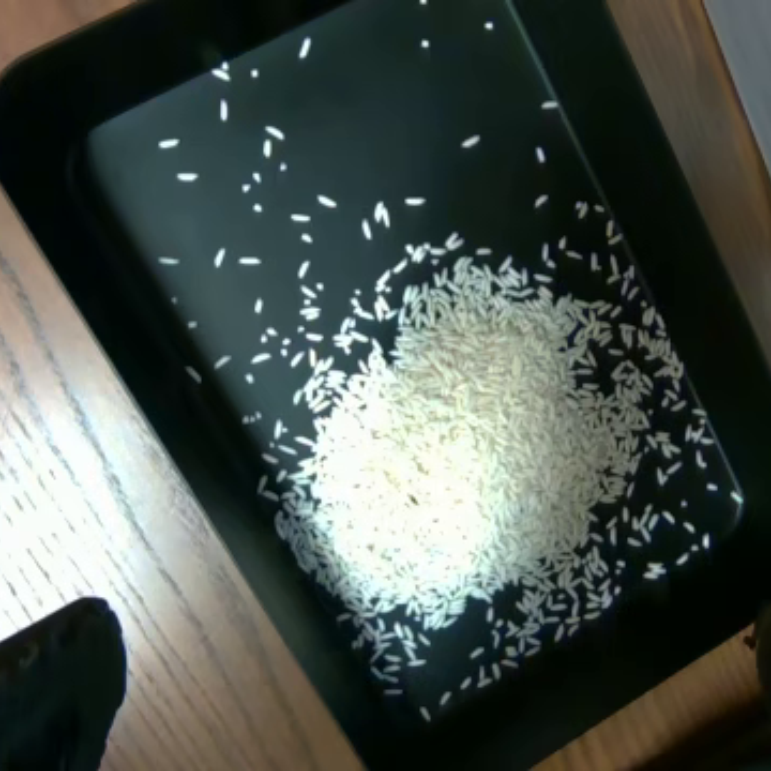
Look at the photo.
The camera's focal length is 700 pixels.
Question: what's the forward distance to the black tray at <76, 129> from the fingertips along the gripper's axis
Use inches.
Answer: Approximately 6.4in

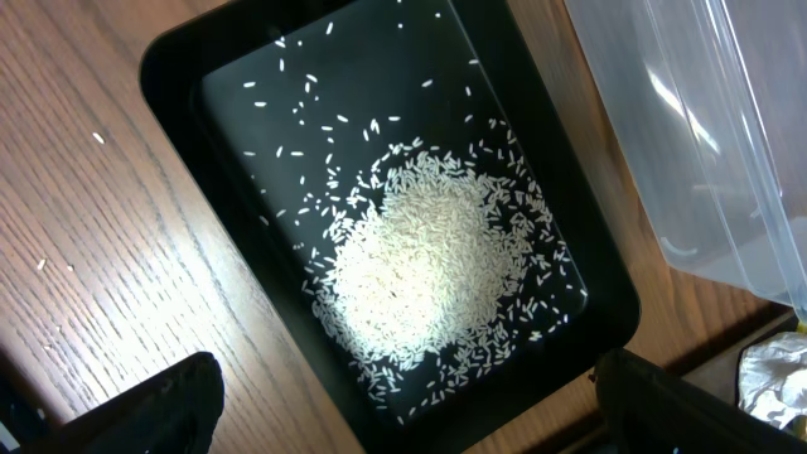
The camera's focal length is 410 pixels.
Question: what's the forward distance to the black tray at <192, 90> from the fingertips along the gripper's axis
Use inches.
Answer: Approximately 6.4in

